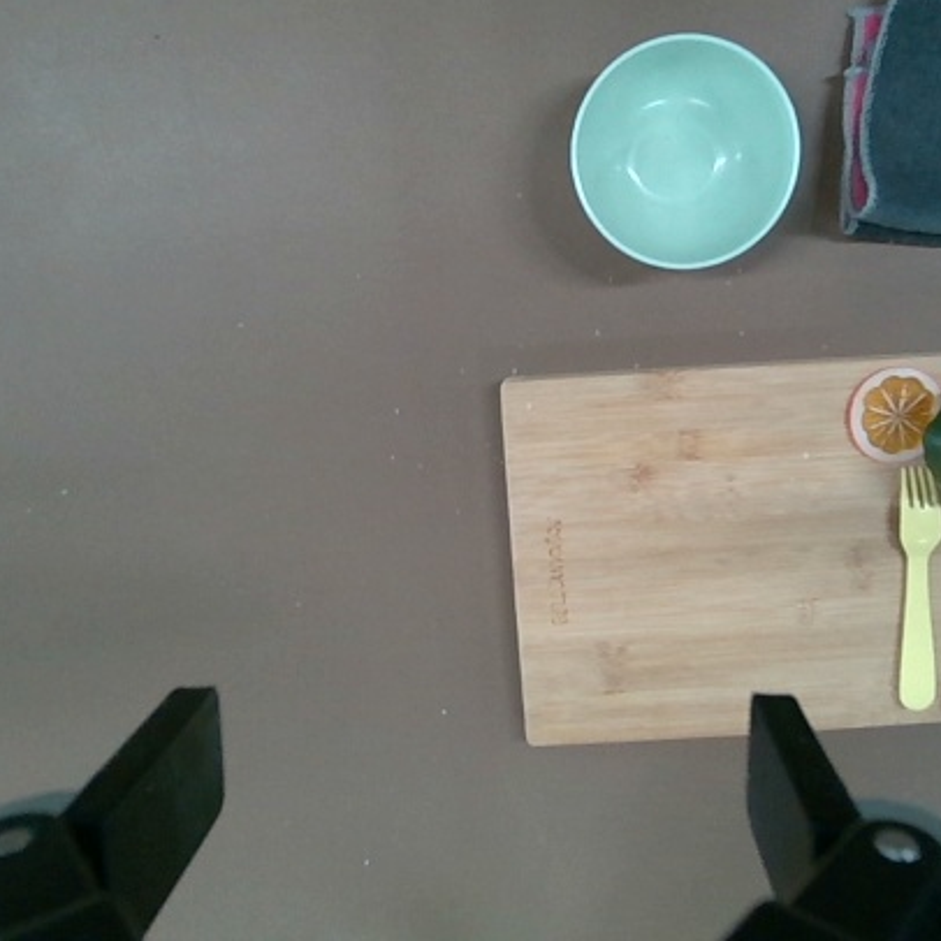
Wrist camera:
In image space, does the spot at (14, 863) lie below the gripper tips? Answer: Yes.
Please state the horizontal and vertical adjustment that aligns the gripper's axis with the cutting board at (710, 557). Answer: Go 111 mm right and 88 mm down.
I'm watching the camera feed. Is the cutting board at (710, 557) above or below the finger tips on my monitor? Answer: In the photo, the cutting board at (710, 557) is above the finger tips.
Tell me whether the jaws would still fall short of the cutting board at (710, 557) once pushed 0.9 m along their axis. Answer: no
